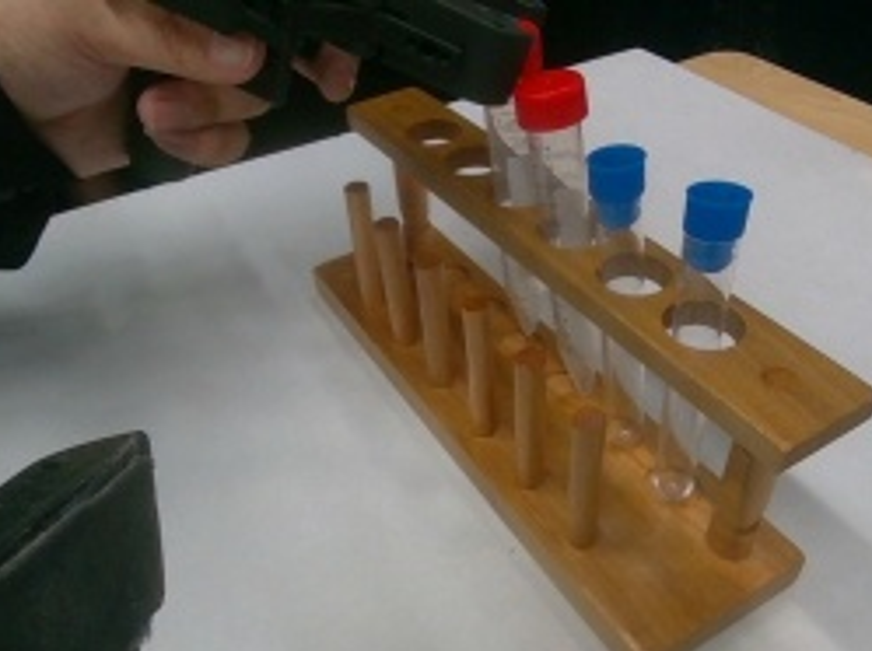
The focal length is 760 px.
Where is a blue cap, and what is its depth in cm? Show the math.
Pixel: (618, 162)
Opposite edges: (618, 145), (618, 225)
Apparent span = 225 - 145 = 80 px
True span ~ 2.2 cm
Depth = focal length * true span / apparent span = 760 * 2.2 / 80 = 20.9 cm
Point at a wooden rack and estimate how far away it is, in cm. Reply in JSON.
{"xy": [667, 568], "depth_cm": 24.0}
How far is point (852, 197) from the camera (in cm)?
41.2
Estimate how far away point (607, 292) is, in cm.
22.6
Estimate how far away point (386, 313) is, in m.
0.336
